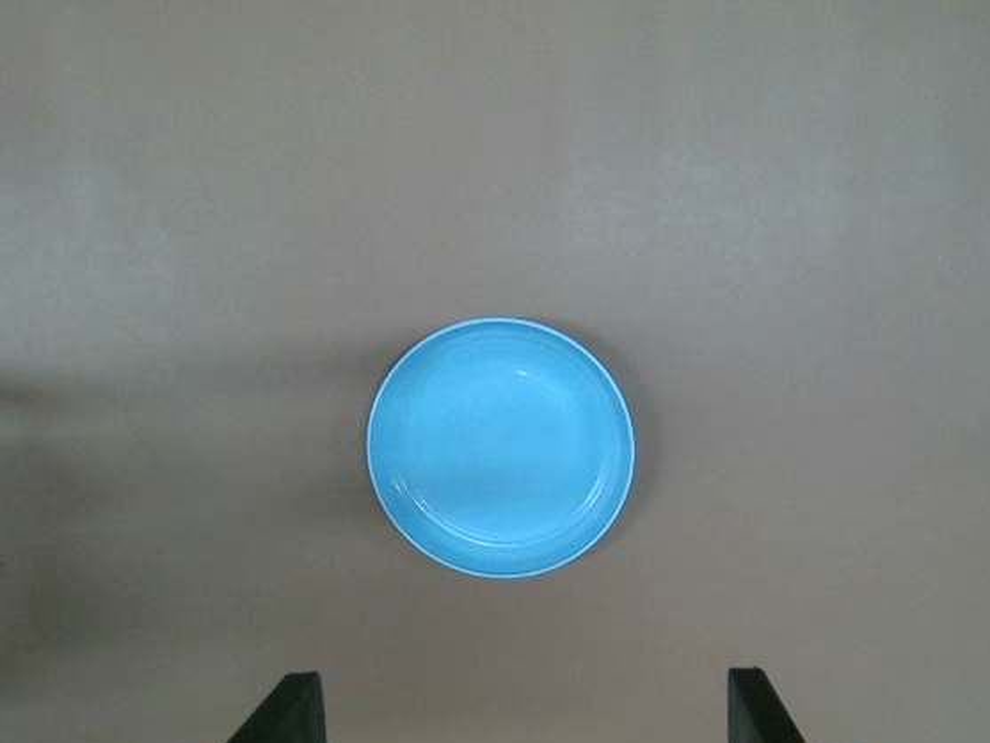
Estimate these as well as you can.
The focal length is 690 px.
What's the straight-line gap from fingertip to the blue plate located at x=500, y=447? No need to be exact.
Answer: 367 mm
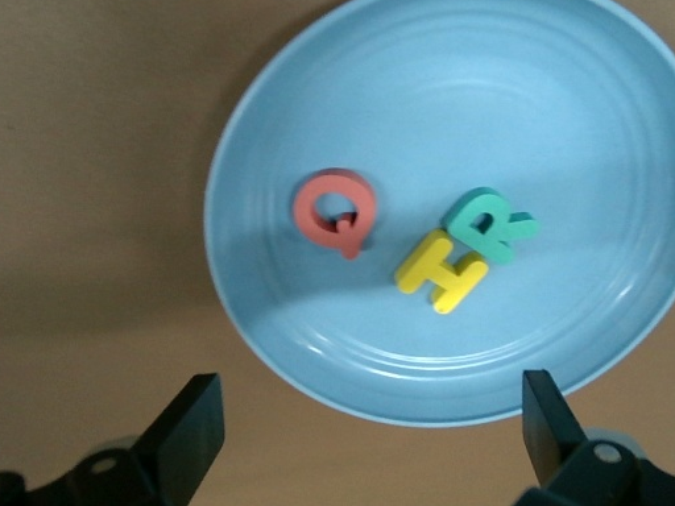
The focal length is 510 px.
What's the straight-line gap from fingertip to the blue plate located at x=642, y=113? No need to be exact.
Answer: 139 mm
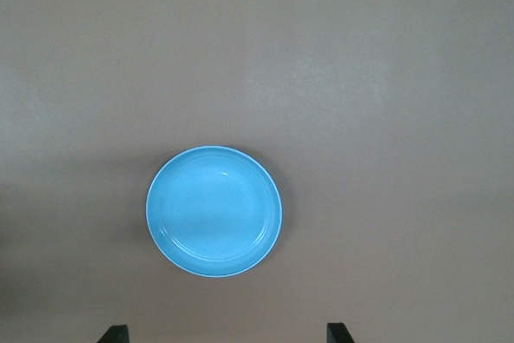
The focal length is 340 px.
What's the straight-line gap from fingertip to the blue plate located at x=214, y=212? No need to be exact.
Answer: 348 mm
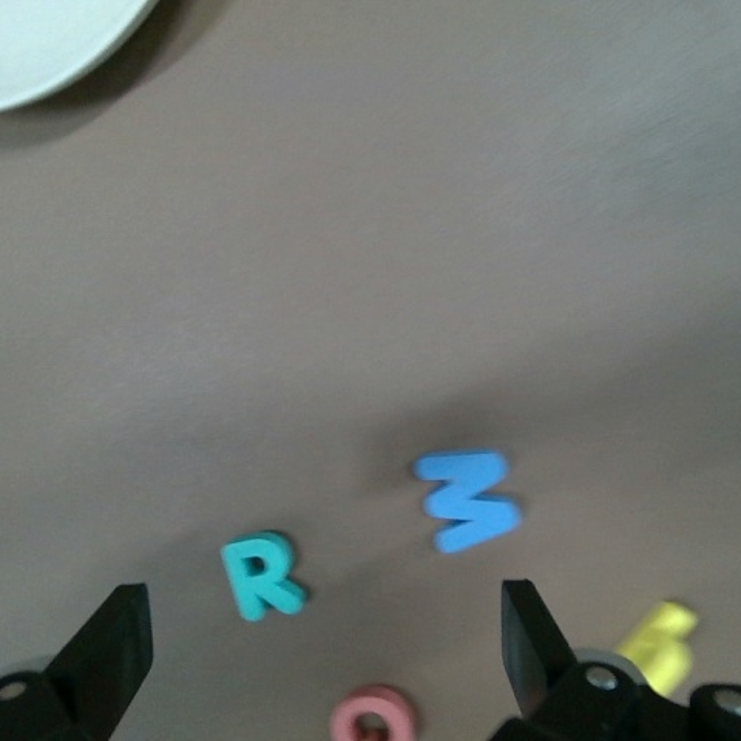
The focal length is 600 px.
What's the straight-line gap from fingertip to the yellow letter located at x=656, y=646? No need to be exact.
Answer: 137 mm
